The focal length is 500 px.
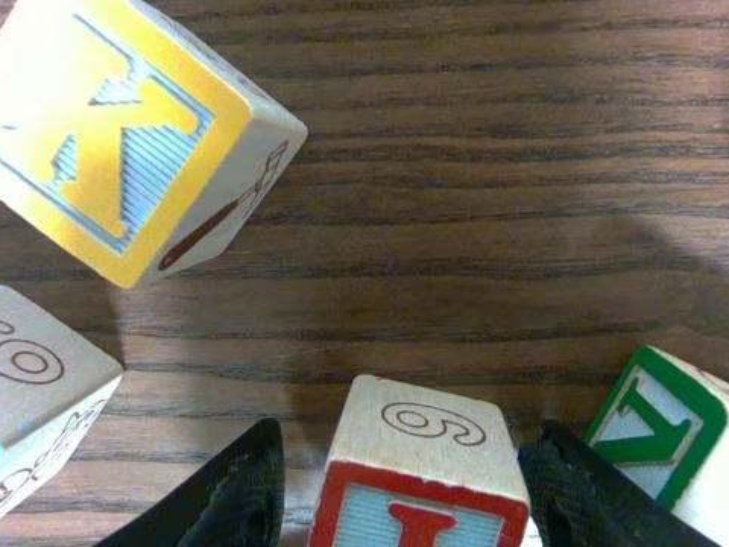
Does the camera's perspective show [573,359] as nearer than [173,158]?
No

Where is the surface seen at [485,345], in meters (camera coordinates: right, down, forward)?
(0.023, 0.014, 0.094)

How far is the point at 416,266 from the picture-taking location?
0.09 meters

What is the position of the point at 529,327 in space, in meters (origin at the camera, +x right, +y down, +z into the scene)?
(0.032, 0.010, 0.092)

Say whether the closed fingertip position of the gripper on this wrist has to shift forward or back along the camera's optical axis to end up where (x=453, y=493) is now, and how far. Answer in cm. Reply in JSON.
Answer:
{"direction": "back", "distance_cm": 2.7}

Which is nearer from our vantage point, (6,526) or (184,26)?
(184,26)

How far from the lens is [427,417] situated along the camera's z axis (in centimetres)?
8.5

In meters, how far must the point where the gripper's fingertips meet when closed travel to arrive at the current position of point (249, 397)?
0.03

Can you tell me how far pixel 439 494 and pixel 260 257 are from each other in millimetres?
53

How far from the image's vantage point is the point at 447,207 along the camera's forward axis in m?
0.09

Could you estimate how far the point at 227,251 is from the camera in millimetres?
96

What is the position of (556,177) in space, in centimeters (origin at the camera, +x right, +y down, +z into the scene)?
(3.5, -1.7, 8.6)

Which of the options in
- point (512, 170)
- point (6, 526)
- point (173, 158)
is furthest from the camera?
point (6, 526)

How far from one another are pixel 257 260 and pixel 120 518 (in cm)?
6.6

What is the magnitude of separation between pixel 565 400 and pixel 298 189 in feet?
0.21

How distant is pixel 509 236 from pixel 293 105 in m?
0.05

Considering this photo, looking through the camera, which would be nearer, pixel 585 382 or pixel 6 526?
pixel 585 382

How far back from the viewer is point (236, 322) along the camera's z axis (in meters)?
0.10

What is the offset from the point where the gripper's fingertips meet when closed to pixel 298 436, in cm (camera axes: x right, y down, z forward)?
(-2.0, -0.1, 0.7)

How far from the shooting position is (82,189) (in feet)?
0.21

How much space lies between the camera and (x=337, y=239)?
93 millimetres

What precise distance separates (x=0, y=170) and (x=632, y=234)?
97 mm

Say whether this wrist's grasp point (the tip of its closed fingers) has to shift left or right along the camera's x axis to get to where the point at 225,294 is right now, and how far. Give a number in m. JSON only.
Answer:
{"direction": "left", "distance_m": 0.033}

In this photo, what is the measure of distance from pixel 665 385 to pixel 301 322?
0.07 metres

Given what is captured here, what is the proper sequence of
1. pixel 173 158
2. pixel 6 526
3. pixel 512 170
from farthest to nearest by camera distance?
pixel 6 526, pixel 512 170, pixel 173 158

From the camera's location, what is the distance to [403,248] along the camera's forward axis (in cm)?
9.2

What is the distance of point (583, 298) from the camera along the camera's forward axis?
9.0 cm
